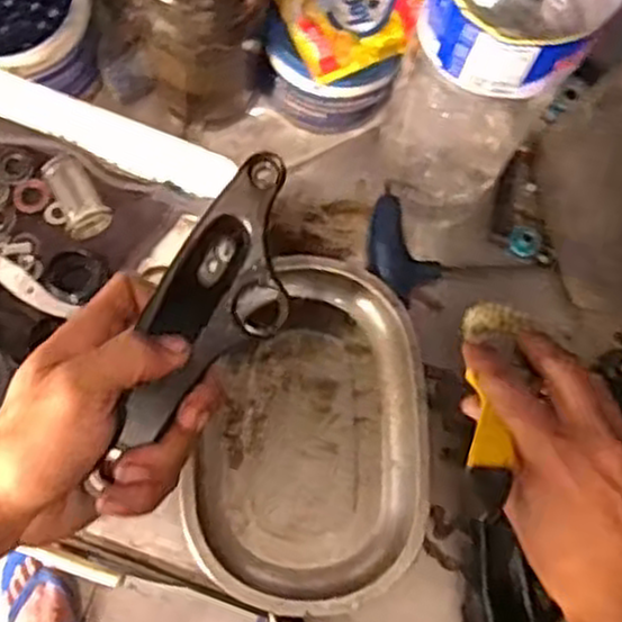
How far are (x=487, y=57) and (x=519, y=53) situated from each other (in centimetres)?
1.6

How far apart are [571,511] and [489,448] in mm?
48

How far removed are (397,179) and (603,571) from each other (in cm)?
29.7

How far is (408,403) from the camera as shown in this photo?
1.863 ft

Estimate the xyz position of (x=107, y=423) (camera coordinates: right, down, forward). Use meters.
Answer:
(-0.090, 0.049, 0.377)

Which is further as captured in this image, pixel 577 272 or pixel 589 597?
pixel 577 272

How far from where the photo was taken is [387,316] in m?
0.577

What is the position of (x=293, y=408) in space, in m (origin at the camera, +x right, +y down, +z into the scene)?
(-0.013, 0.065, 0.582)

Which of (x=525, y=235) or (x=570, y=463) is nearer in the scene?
(x=570, y=463)

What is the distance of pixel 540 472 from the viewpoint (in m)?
0.448

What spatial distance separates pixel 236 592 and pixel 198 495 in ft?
0.202

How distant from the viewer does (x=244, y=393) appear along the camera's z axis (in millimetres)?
583

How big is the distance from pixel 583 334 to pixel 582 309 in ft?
0.059

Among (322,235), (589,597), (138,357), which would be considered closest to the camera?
(138,357)

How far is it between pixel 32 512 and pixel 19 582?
1.034 metres

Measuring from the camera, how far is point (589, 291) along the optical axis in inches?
23.15

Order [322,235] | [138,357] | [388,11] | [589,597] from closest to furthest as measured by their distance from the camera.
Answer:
[138,357]
[589,597]
[388,11]
[322,235]

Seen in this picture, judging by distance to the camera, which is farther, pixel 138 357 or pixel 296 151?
pixel 296 151

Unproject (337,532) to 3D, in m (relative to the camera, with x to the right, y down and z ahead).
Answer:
(0.016, 0.140, 0.559)

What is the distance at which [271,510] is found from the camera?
0.562m

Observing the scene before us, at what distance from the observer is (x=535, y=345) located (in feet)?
1.631

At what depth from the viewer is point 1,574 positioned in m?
1.321

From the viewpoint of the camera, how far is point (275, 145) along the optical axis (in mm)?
623
